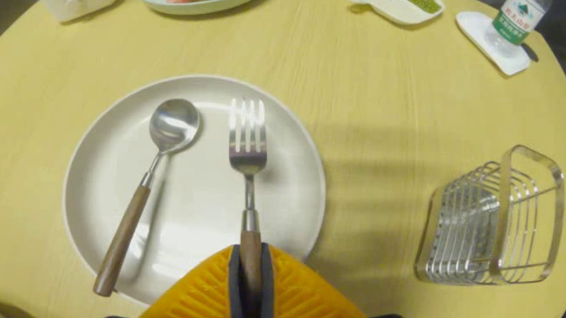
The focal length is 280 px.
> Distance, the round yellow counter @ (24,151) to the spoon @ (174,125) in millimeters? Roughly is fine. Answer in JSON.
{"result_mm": 208}
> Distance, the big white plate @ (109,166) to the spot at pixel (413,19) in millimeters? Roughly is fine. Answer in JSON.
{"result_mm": 436}
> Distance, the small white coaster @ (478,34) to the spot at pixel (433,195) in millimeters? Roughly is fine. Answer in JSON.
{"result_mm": 344}
